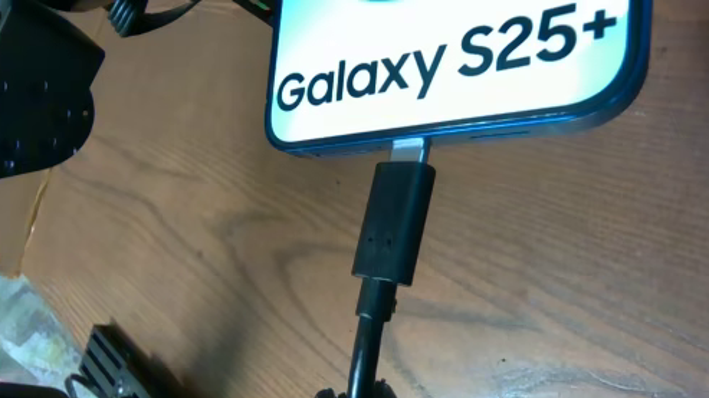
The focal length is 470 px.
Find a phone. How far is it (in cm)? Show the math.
Pixel: (443, 71)
Endpoints: (269, 77), (643, 77)
Size in the image = 643 − 269 = 374 px
Actual size ≈ 7.0 cm
Depth = focal length × actual size ÷ size in the image = 470 × 7.0 ÷ 374 = 8.8 cm
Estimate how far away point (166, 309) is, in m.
0.474
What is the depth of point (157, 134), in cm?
55.6
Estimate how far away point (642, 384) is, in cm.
22.2
